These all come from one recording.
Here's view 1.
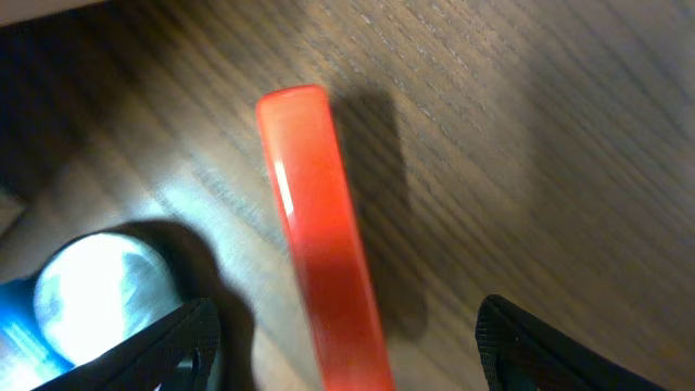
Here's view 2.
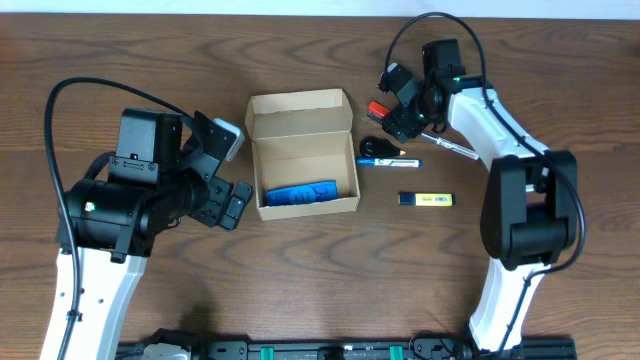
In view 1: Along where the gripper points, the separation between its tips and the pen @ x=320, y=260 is 1.1 cm.
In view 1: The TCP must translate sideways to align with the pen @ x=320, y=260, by 0.6 cm to the left.
